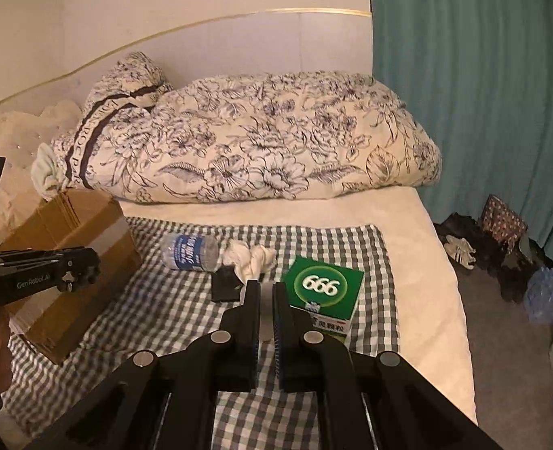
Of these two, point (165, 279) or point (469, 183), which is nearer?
point (165, 279)

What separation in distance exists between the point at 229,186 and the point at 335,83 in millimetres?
455

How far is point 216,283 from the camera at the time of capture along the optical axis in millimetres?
357

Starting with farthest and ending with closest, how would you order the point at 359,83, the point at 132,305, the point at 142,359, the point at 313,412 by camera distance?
the point at 359,83 > the point at 132,305 > the point at 313,412 > the point at 142,359

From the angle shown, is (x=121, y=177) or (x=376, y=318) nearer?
(x=376, y=318)

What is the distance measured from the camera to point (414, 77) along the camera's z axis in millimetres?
930

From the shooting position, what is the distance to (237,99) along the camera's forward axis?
692mm

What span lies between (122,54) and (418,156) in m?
1.66

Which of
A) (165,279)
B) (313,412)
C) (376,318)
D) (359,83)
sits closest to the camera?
(313,412)

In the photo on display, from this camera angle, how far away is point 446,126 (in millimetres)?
1024

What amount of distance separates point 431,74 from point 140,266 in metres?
1.40

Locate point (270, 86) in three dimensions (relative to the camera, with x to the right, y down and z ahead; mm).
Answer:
(-14, -432, 699)

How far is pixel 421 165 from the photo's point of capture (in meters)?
0.56

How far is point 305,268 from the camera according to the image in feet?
0.99

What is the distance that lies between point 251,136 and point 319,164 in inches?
7.02

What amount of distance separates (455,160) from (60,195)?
5.555 ft

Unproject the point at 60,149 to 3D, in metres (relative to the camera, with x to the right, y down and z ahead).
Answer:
(-0.746, -0.262, 0.596)

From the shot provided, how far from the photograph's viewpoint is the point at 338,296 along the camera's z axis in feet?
0.86

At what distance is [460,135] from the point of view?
102.4 centimetres

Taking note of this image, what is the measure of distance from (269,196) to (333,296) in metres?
0.36

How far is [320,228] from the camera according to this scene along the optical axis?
19.09 inches

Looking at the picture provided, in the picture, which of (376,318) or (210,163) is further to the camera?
(210,163)

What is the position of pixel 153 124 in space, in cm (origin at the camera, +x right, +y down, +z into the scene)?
(-33.7, -27.7, 59.1)
